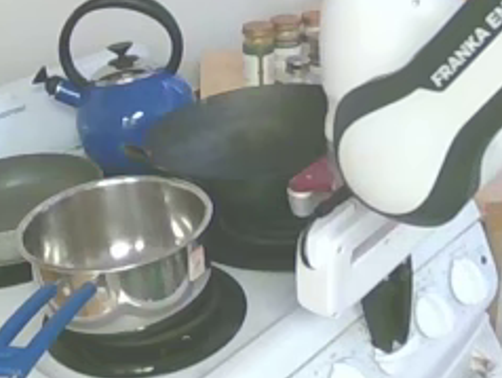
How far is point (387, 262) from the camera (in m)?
0.681
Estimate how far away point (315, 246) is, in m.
0.628
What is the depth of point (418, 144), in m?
0.481
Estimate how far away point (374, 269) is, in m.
0.669
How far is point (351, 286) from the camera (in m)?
0.650
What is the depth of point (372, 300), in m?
0.720
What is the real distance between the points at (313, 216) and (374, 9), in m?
0.160
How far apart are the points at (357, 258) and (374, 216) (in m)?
0.035
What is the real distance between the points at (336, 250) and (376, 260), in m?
0.062
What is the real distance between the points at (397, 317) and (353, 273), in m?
0.113
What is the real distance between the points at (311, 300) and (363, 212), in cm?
8.1
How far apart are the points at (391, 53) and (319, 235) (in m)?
0.147
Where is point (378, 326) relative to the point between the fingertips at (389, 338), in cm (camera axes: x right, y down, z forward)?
-1.3, -1.6, -1.7
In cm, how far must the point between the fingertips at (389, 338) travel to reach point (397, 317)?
3.4
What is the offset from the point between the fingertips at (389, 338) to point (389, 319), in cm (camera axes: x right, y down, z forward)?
-0.8, -2.5, -3.2
